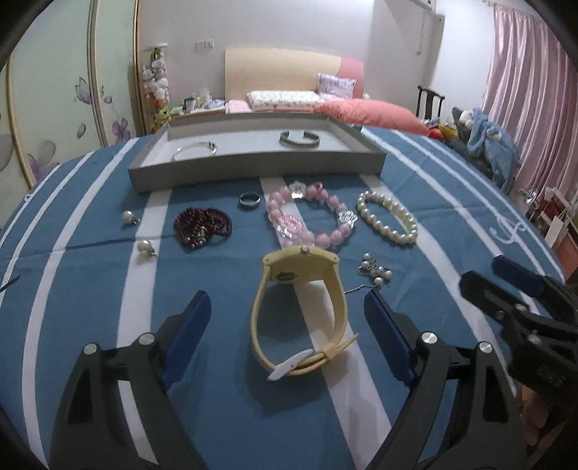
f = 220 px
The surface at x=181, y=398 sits 3.5 in from the camera.
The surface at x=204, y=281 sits 5.8 in from the camera.
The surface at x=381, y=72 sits 76.2 in from the camera.
